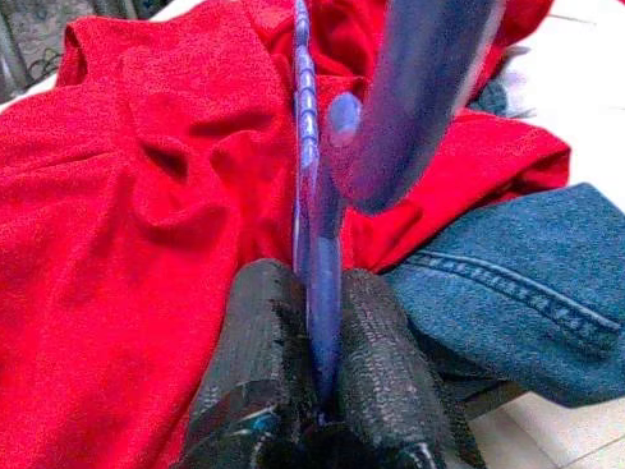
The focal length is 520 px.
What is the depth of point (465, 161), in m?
0.206
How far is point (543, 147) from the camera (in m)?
0.206
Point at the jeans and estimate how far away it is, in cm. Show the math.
Location: (527, 298)
Edge pixels: (514, 200), (570, 406)
Apparent size = sqrt((570 - 514)^2 + (406 - 200)^2) = 213 px
True size ≈ 7.3 cm
Depth = focal length * true size / apparent size = 520 * 7.3 / 213 = 17.8 cm
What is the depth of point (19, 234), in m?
0.187
